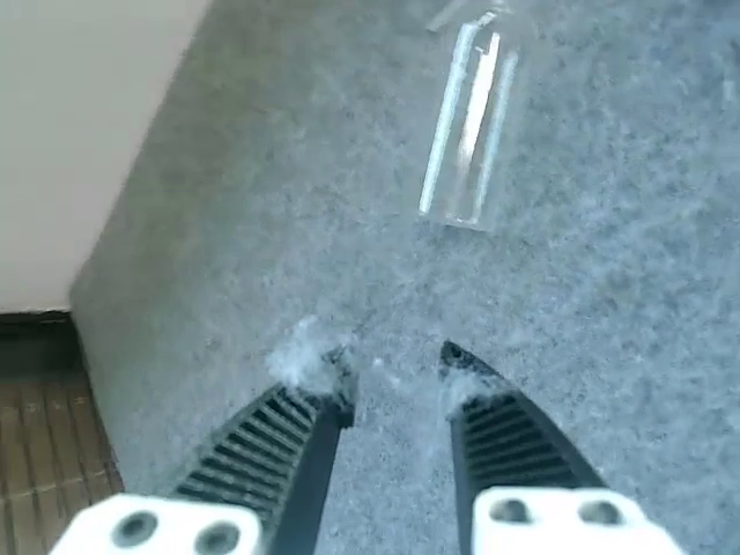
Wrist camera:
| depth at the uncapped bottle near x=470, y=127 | 256 mm. |
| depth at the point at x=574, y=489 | 82 mm. |
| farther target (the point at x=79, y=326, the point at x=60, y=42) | The point at x=79, y=326. |
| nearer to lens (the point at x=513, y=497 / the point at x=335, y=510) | The point at x=513, y=497. |
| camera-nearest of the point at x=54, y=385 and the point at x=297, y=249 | The point at x=297, y=249. |
